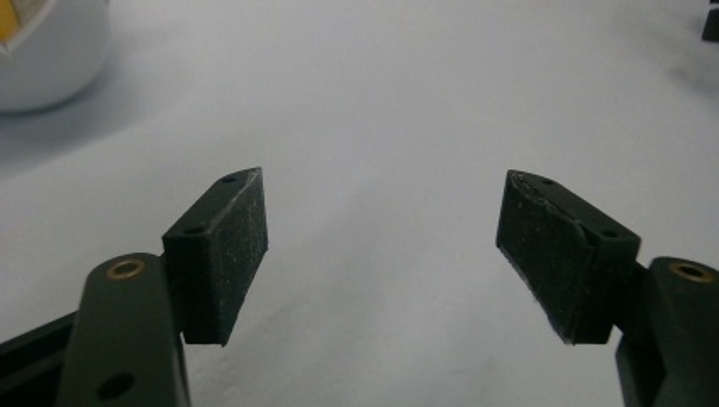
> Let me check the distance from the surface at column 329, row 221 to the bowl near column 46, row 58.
~130 mm.
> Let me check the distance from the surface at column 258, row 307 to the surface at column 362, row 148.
~99 mm.
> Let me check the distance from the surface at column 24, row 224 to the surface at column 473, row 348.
~195 mm.
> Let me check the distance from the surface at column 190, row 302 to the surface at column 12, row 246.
~125 mm.
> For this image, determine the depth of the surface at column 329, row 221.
~176 mm.
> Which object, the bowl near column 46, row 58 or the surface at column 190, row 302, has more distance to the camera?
The bowl near column 46, row 58.
